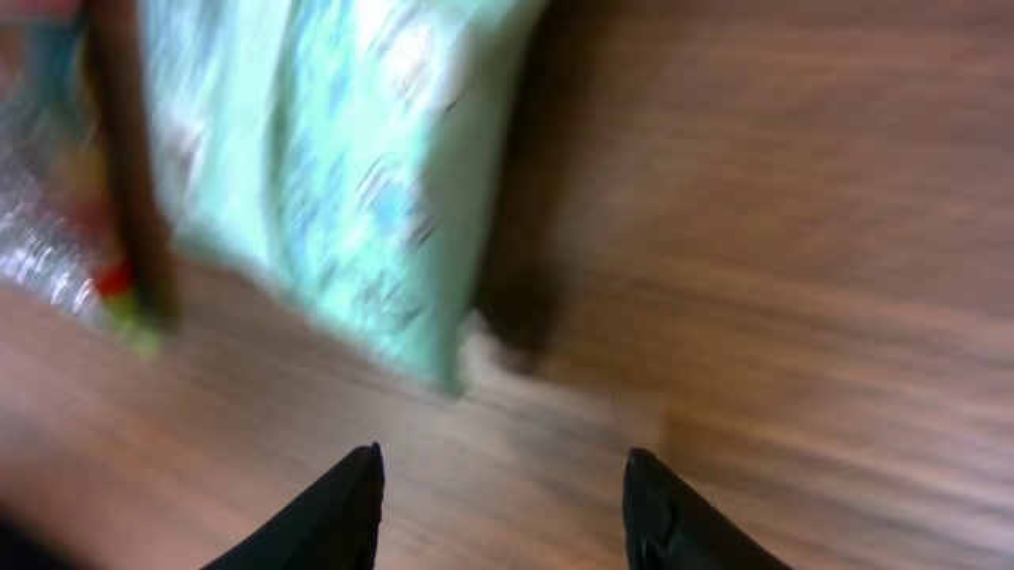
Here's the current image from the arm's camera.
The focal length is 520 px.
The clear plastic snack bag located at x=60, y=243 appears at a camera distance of 0.138 m.
